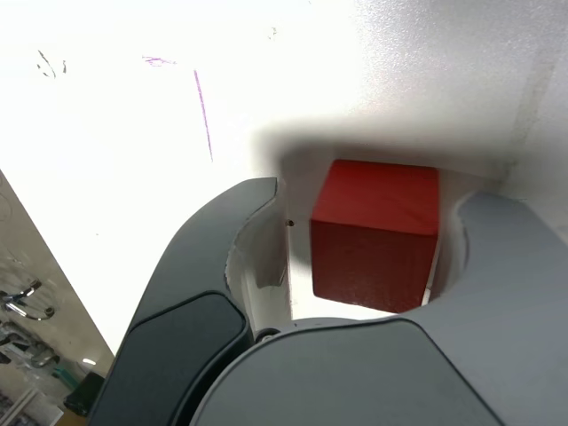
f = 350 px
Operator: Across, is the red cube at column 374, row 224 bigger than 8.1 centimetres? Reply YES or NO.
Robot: NO
